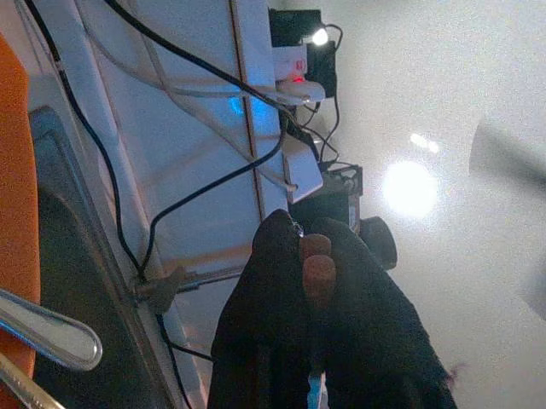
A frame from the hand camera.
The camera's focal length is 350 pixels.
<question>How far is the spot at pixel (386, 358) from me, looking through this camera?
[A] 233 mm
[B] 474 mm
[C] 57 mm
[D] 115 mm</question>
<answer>[C]</answer>
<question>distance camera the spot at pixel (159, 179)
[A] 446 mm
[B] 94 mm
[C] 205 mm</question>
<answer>[A]</answer>
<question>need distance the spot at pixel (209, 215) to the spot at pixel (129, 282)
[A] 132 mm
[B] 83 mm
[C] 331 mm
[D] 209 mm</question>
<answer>[A]</answer>
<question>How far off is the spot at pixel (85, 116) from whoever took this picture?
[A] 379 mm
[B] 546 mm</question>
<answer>[A]</answer>
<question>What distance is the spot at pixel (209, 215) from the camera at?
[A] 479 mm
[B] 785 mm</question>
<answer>[A]</answer>
